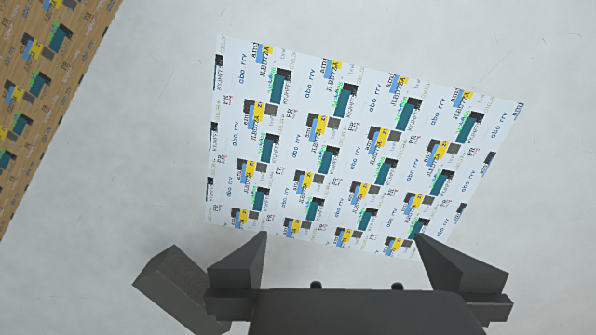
tip-to-sheet of paper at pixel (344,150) offset	2 cm right, 1 cm up, 13 cm forward
the block forward distance from tips along the tool axis	9 cm
axial distance tip to pixel (243,223)	13 cm
required gripper move to reach pixel (85,77)	24 cm left, 9 cm up, 12 cm forward
lateral and vertical TCP move to the block	17 cm left, 15 cm down
Aim at pixel (550,117) image vertical direction	Up
side shift to align with pixel (243,223)	10 cm left
